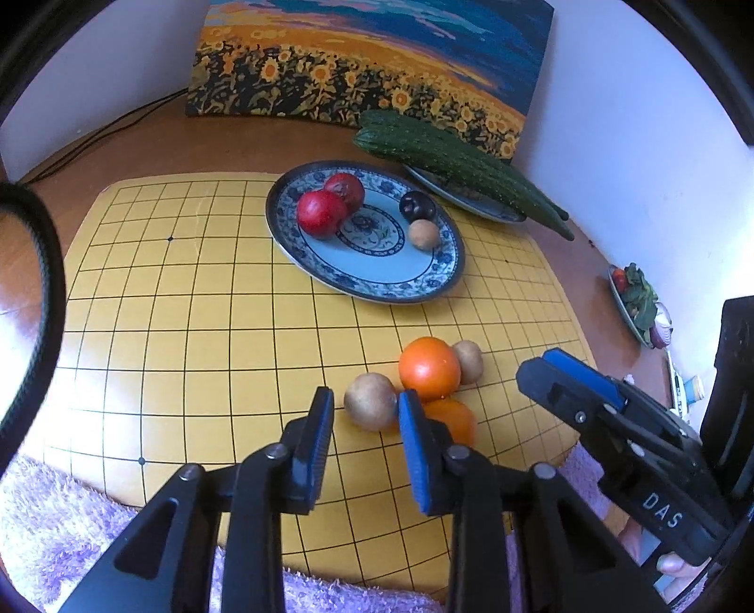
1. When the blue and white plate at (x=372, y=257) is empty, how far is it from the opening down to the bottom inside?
1.2 cm
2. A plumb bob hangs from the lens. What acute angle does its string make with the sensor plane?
51°
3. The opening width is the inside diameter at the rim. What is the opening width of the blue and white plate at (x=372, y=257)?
13.7 cm
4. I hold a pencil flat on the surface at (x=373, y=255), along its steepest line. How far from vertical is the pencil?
89°
